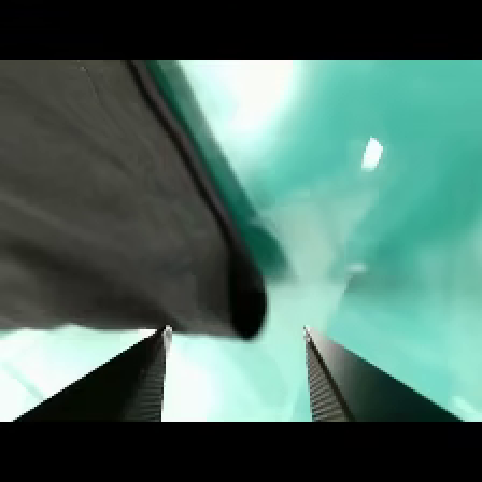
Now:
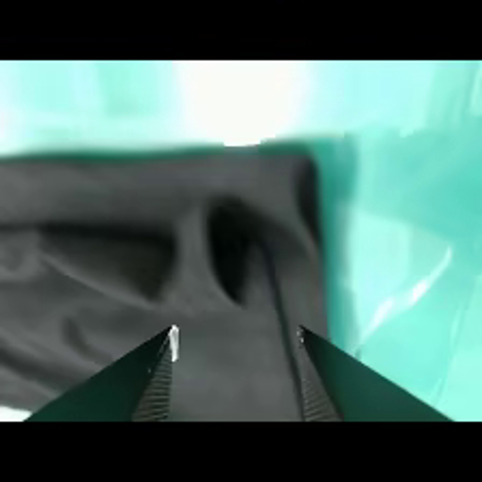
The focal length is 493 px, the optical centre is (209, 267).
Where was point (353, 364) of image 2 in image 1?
on the gripper
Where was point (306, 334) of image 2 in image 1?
on the gripper
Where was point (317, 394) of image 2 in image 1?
on the gripper
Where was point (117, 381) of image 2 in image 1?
on the gripper
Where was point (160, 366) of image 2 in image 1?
on the gripper
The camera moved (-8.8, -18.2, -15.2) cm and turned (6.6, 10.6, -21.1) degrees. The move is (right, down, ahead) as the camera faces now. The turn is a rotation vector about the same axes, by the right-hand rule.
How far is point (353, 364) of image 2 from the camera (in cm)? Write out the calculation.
In image 1: it moves with the camera, so can't triangulate
Depth ≈ 13.2 cm
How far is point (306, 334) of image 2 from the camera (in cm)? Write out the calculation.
In image 1: it moves with the camera, so can't triangulate
Depth ≈ 16.1 cm
